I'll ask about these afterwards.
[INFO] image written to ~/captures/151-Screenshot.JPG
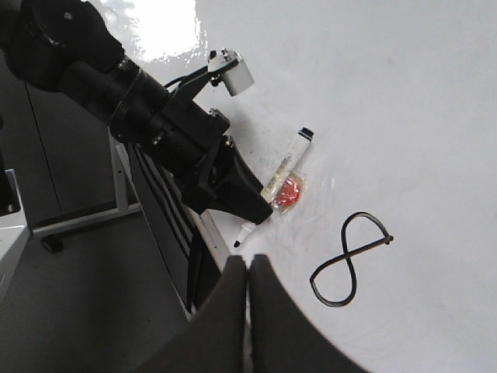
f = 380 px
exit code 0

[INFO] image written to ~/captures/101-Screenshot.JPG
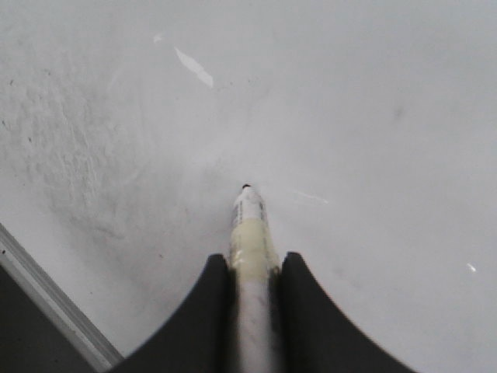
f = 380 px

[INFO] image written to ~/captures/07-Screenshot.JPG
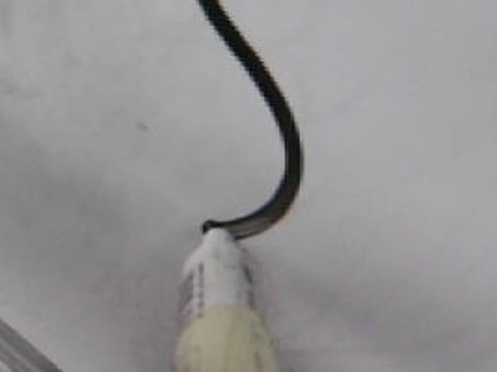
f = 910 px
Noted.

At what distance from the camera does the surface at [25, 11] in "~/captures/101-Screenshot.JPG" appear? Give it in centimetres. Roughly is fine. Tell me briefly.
Looks like 24 cm.
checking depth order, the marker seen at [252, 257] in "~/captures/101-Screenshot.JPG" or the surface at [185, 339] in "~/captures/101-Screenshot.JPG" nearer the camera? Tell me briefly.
The surface at [185, 339] in "~/captures/101-Screenshot.JPG" sits closer.
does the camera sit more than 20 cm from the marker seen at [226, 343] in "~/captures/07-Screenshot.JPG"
no
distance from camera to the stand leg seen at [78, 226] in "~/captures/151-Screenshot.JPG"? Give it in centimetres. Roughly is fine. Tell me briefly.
Close to 133 cm.
